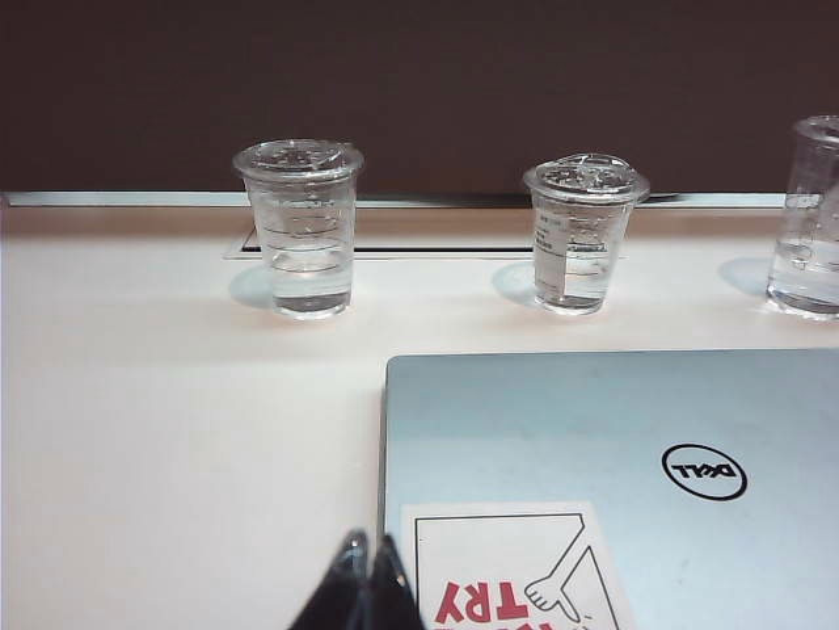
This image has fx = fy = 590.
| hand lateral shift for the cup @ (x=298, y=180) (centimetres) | left 8.8 |
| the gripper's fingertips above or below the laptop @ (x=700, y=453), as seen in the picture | below |
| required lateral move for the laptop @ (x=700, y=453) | right |
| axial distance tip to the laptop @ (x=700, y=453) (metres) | 0.181 |
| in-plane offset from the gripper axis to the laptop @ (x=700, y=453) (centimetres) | right 15.1, down 13.9 |
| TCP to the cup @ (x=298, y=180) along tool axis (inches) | 13.8 |
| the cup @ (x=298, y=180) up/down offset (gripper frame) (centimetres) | down 4.0 |
